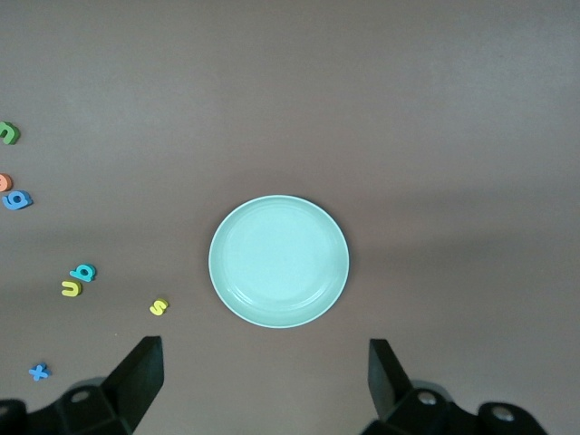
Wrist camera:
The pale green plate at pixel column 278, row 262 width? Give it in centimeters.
Around 19.8 cm, I'd say.
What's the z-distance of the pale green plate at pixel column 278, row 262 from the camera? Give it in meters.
About 0.516 m from the camera.
